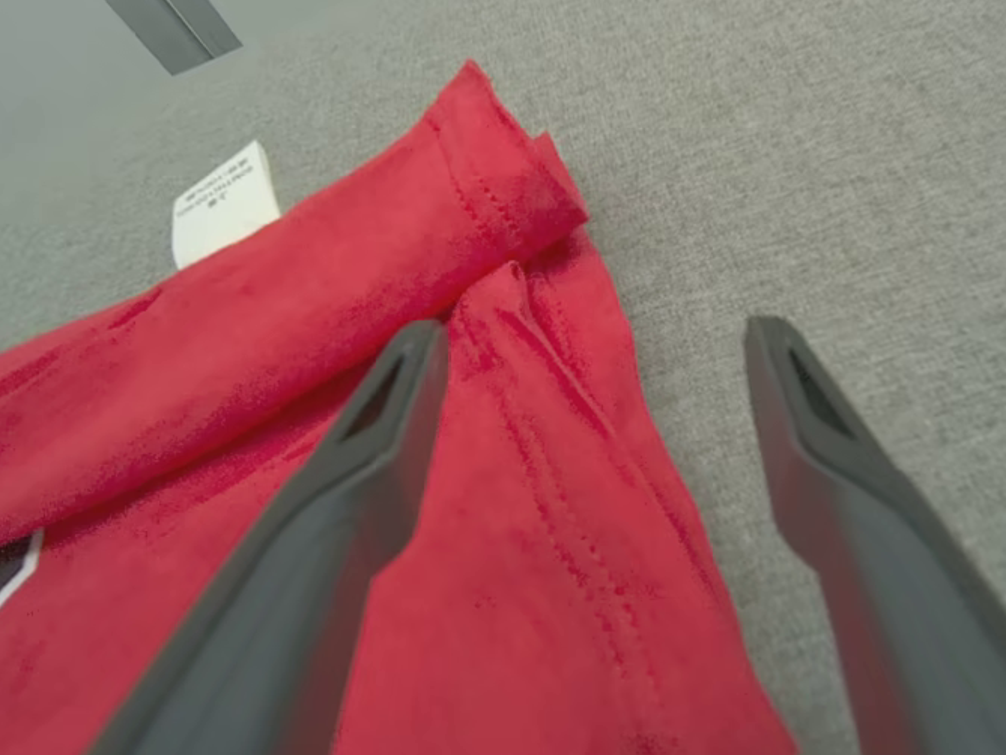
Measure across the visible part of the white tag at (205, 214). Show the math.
Physical size ≈ 2.8 cm
Endpoints: (171, 235), (269, 176)
Apparent size = √((269 - 171)² + (235 - 176)²) = 114 px
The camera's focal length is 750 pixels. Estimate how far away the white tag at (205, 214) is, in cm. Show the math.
Distance from the camera = focal length × physical size / apparent size = 750 × 2.8 / 114 = 18.4 cm
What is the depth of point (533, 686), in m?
0.112
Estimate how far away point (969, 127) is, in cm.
15.9
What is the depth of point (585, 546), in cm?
12.1
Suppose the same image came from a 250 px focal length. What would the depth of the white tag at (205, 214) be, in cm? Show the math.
Distance from the camera = focal length × physical size / apparent size = 250 × 2.8 / 114 = 6.1 cm
